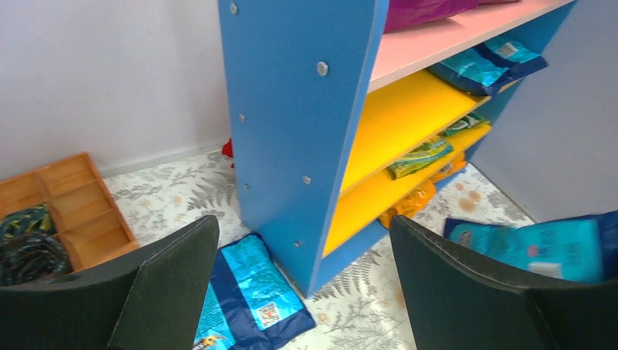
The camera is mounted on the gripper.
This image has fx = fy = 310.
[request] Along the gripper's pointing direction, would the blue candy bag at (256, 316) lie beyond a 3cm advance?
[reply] yep
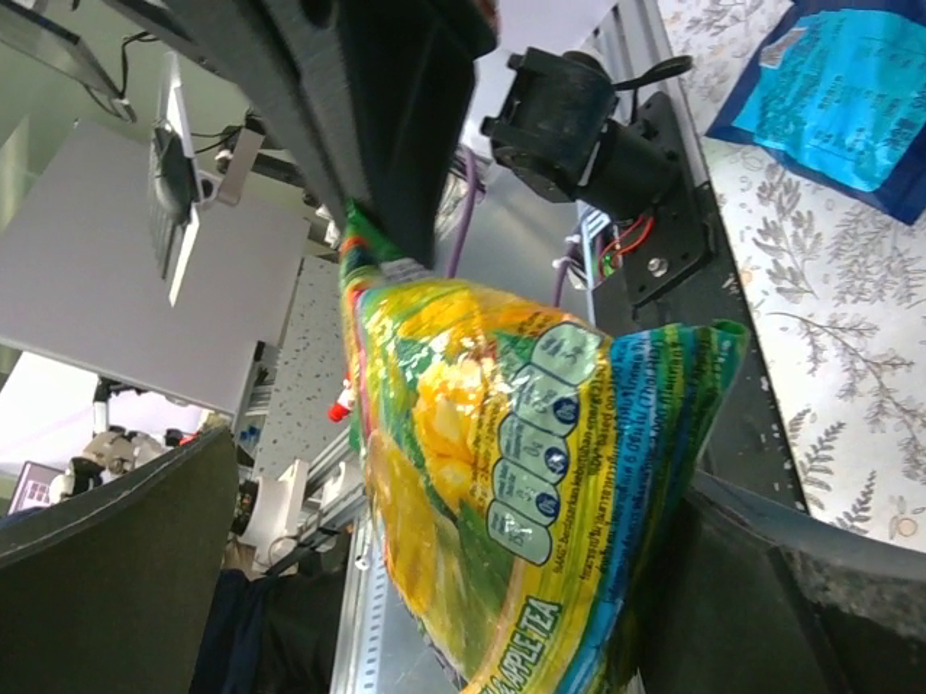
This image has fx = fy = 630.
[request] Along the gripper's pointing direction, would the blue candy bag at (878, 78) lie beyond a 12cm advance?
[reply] yep
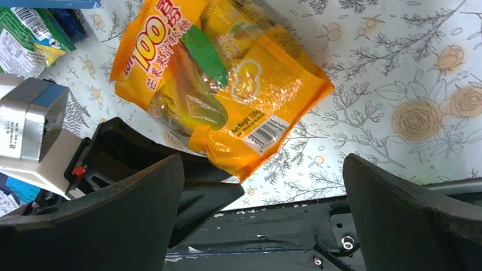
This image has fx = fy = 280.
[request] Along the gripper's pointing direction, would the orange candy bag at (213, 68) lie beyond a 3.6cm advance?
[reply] yep
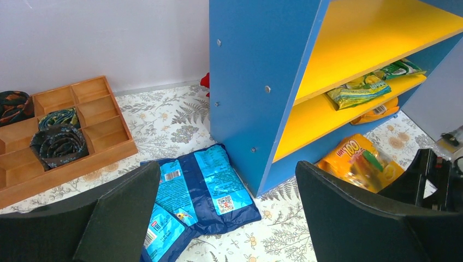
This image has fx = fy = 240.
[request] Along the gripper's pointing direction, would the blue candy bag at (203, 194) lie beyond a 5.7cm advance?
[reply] yep
